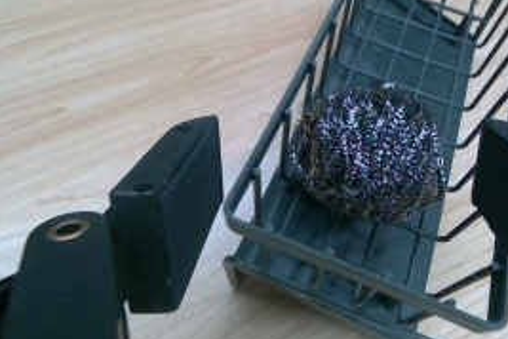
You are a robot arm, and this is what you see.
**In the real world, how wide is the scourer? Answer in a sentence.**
That'd be about 5.8 centimeters.

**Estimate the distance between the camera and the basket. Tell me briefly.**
Somewhere near 29.0 centimeters.

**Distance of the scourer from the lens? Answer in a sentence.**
The scourer sits about 15.8 centimeters away.

